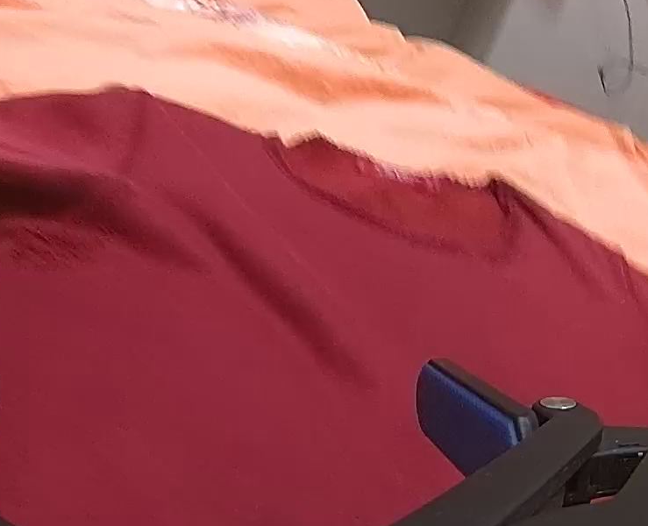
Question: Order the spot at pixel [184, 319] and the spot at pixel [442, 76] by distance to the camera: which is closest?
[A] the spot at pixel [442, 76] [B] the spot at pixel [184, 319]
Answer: B

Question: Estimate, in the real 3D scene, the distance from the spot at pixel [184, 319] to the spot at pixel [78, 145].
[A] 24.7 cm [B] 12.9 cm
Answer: B

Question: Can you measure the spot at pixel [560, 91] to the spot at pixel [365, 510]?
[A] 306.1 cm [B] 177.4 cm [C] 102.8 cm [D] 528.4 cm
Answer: B

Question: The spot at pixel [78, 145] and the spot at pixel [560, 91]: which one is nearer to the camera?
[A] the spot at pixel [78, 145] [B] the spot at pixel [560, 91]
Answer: A

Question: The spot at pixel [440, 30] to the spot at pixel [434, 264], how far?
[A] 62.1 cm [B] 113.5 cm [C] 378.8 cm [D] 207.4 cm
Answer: D

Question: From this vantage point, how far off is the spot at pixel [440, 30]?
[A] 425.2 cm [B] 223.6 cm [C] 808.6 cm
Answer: B

